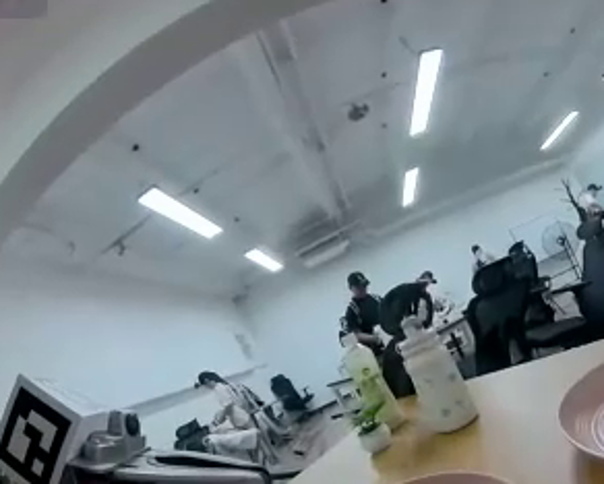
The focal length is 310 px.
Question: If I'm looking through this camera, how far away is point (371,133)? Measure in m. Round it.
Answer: Roughly 4.30 m.

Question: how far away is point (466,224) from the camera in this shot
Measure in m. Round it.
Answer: Roughly 5.20 m.

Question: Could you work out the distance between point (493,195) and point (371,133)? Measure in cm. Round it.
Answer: Roughly 270 cm.

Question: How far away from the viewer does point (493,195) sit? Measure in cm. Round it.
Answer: Roughly 521 cm.

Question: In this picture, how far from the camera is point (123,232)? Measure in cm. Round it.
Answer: Roughly 363 cm.

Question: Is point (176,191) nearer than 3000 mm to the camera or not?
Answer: No.

